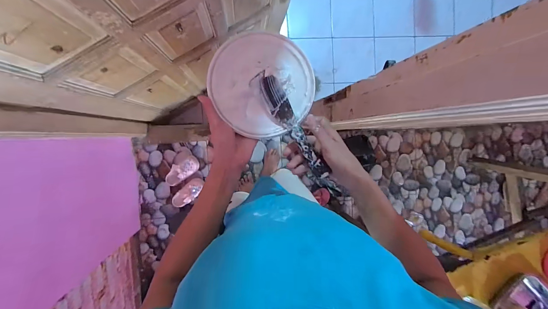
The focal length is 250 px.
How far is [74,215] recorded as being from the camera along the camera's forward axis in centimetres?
85.1

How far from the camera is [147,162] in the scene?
1.34 metres

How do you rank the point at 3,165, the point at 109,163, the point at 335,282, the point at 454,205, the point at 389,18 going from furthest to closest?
the point at 389,18 → the point at 454,205 → the point at 109,163 → the point at 3,165 → the point at 335,282

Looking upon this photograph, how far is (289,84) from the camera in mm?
435

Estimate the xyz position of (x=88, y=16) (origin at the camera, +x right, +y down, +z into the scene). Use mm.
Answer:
(-334, -248, 455)

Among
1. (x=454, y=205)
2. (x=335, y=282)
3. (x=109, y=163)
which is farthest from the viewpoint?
(x=454, y=205)

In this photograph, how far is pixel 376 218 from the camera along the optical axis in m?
0.40

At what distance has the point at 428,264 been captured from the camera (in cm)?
37.0

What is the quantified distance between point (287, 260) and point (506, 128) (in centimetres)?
193.4

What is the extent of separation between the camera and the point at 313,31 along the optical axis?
177.9 cm

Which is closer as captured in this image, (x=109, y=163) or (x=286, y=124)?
(x=286, y=124)

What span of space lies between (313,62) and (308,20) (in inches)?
14.43

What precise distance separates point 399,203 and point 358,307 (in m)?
1.46

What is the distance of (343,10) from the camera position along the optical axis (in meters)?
1.73

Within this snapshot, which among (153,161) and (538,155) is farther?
(538,155)

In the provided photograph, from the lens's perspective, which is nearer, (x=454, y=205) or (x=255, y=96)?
(x=255, y=96)

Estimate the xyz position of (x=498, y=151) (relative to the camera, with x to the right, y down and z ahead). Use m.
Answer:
(1.358, -0.016, 1.531)

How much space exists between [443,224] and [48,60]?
1921 mm

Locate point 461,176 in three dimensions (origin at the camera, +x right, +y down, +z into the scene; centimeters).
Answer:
(115.0, 13.4, 154.6)

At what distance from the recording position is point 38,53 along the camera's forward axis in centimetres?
47.6

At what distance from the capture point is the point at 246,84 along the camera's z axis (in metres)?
0.43

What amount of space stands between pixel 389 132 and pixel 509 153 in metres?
0.78

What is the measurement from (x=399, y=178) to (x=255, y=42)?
141.5cm
